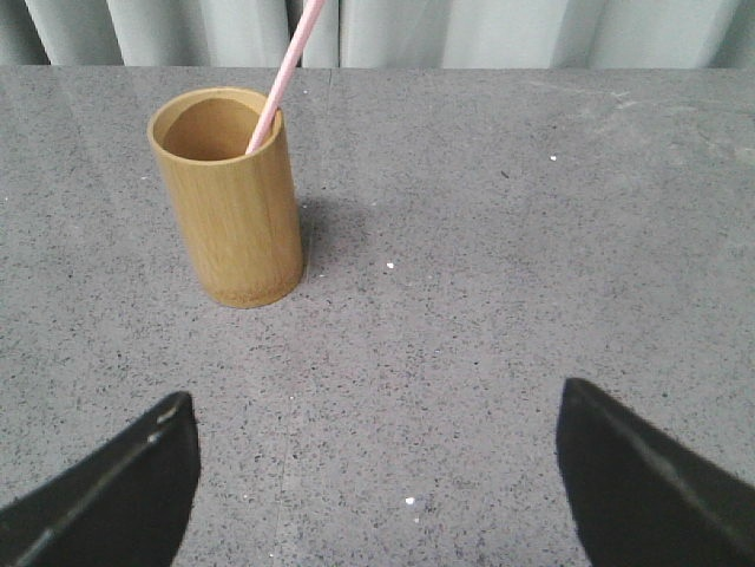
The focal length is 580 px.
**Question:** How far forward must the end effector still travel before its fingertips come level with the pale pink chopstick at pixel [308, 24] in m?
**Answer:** 0.251 metres.

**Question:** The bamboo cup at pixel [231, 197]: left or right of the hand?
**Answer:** Left.

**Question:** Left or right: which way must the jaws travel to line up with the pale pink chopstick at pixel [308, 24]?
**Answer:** Left.

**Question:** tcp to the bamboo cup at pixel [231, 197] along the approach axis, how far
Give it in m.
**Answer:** 0.227 metres.

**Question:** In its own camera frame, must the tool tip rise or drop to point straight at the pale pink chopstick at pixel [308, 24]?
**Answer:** Up.

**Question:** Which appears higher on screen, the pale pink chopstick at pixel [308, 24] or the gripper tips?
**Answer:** The pale pink chopstick at pixel [308, 24].

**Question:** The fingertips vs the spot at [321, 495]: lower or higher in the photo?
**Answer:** Higher.

